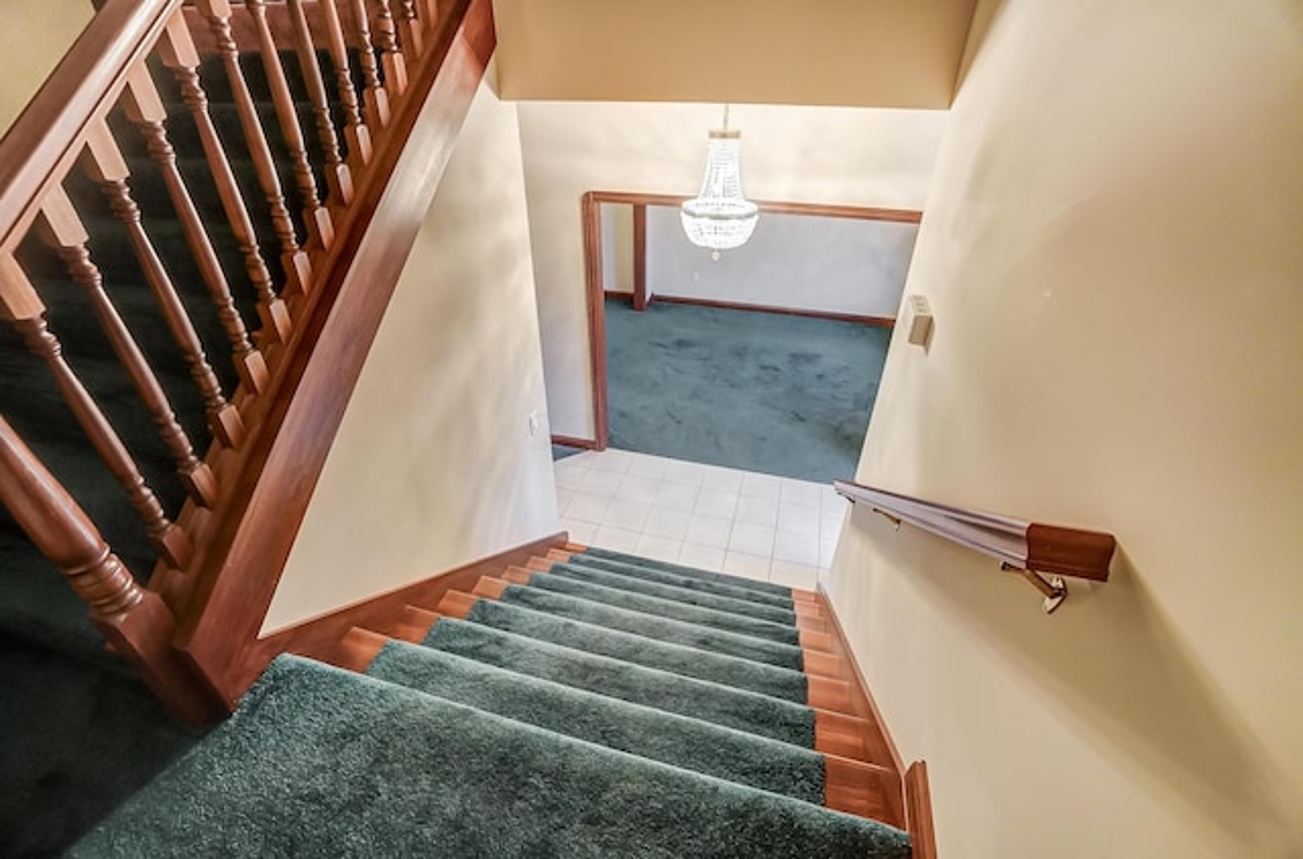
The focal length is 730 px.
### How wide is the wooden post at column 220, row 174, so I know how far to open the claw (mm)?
38

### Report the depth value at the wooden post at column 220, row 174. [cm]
168

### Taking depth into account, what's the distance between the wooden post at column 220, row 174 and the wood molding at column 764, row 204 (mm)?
2491

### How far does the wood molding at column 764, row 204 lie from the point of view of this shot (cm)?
357

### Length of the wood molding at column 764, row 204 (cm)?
160

